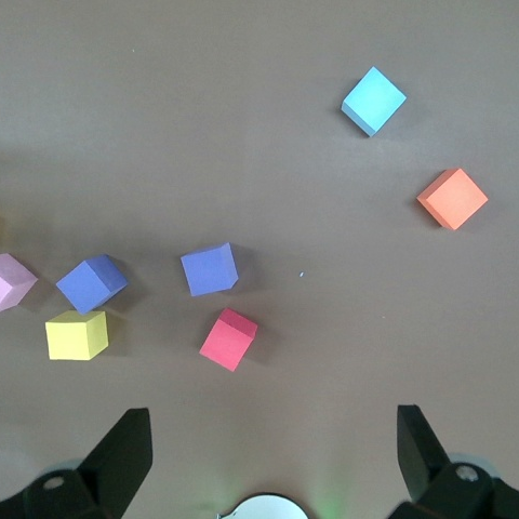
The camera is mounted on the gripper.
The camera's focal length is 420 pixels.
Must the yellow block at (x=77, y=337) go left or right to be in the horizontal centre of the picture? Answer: right
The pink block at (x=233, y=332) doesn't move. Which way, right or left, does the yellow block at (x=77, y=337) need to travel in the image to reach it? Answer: right
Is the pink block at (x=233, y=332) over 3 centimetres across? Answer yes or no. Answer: yes
